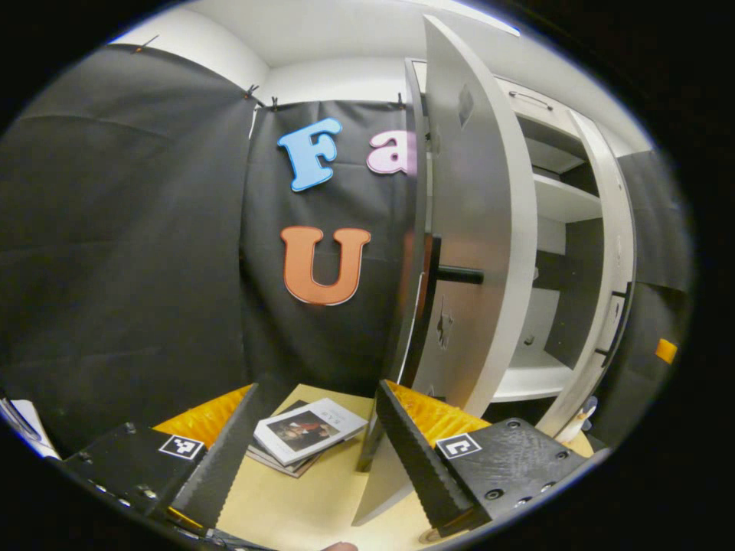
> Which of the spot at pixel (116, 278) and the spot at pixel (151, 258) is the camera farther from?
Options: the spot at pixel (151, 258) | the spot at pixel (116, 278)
the spot at pixel (151, 258)
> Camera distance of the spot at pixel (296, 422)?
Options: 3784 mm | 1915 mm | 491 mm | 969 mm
491 mm
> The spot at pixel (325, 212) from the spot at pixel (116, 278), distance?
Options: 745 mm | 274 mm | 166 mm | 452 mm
745 mm
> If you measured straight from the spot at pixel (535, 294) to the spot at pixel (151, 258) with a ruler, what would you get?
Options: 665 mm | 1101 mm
1101 mm
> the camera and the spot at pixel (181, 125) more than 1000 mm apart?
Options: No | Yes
No
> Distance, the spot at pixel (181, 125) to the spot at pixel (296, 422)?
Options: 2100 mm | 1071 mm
1071 mm
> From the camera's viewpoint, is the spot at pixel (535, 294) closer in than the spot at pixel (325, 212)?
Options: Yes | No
Yes
